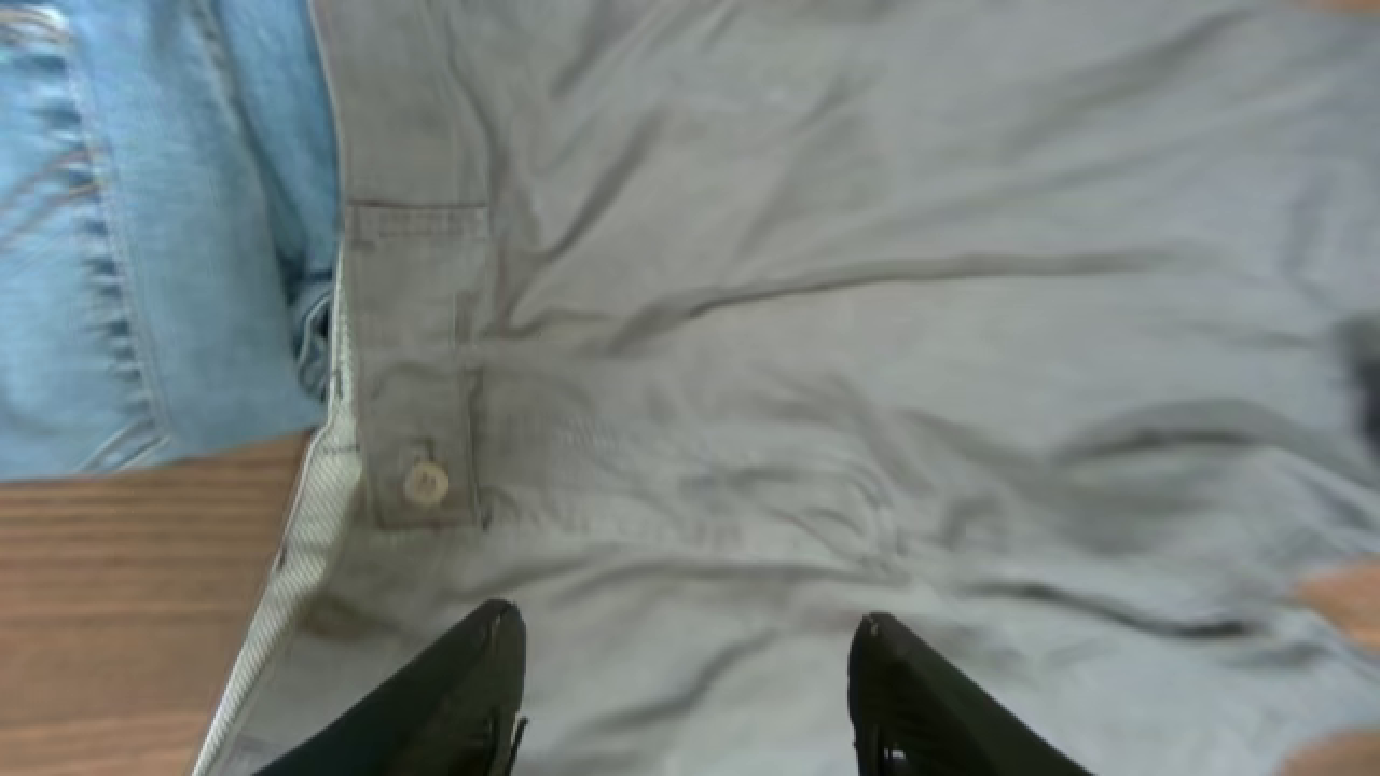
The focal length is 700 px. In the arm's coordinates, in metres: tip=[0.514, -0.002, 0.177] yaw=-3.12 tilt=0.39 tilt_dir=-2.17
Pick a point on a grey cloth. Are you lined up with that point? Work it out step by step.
Grey cloth: pixel (859, 289)
Where the gripper would land: (580, 409)
Gap right in the picture ≈ 0.113 m
Gap up in the picture ≈ 0.048 m
Picture right, in the arm's axes = (cos(yaw), sin(yaw)) = (cos(-3.12), sin(-3.12)) = (-1.000, -0.022)
Picture up, in the arm's axes = (-sin(yaw), cos(yaw)) = (0.022, -1.000)
Move = gap right × picture right + gap up × picture up = 0.113 × (-1.000, -0.022) + 0.048 × (0.022, -1.000) = (-0.112, -0.050) m
Target = tip + move = (0.514, -0.002) + (-0.112, -0.050) = (0.402, -0.052) m
Distance to move = √((-0.112)² + (-0.050)²) = 0.123 m
Lined up (within 0.02 m)? 0.123 ≥ 0.02, so no
